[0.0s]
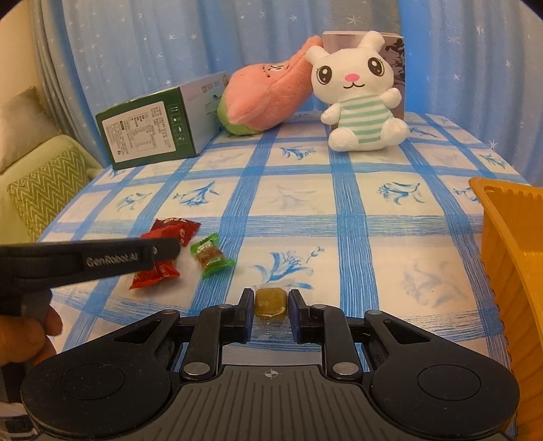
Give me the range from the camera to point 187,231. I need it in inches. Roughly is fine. 10 inches.
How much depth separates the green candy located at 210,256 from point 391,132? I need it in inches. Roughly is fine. 3 inches.
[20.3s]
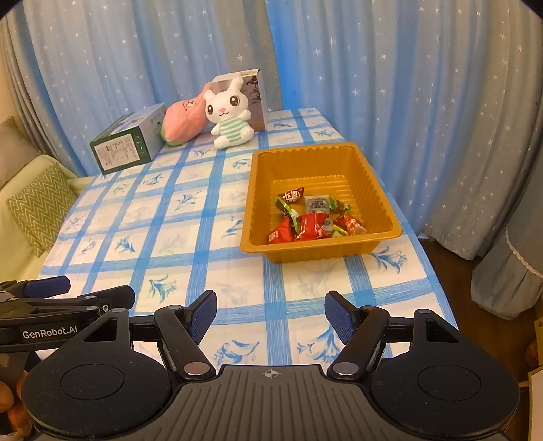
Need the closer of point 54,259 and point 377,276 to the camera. Point 377,276.
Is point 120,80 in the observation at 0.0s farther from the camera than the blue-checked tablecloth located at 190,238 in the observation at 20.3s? Yes.
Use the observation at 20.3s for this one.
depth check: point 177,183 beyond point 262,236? Yes.
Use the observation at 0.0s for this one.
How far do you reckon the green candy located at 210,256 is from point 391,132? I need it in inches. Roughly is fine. 11 inches.
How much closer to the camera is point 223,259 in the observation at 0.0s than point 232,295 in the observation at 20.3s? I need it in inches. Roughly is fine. 6 inches.
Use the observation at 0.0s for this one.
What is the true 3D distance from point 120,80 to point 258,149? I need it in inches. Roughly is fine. 34 inches.
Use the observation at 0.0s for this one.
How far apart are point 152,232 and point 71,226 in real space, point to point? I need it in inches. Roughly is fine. 9 inches.
